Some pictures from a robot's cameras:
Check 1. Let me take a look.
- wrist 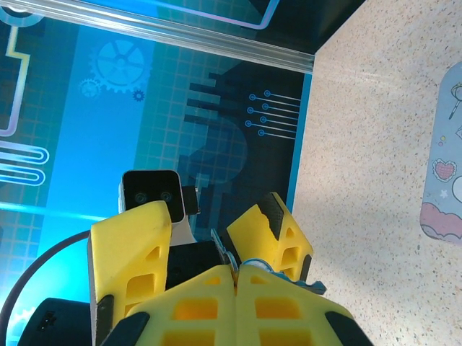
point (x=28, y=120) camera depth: 0.688 m
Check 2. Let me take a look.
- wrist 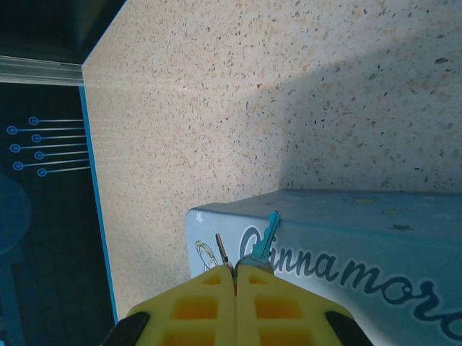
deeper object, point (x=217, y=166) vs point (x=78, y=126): point (x=78, y=126)
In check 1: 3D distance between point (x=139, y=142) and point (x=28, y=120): 0.269 m
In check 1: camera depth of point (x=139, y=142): 0.727 m
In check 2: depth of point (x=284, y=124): 0.192 m
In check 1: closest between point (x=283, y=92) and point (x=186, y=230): point (x=186, y=230)
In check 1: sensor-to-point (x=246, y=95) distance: 0.767 m
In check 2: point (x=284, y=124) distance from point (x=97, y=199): 0.587 m
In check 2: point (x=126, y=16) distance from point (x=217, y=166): 0.265 m
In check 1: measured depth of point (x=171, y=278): 0.173 m
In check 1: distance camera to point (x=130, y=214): 0.113 m
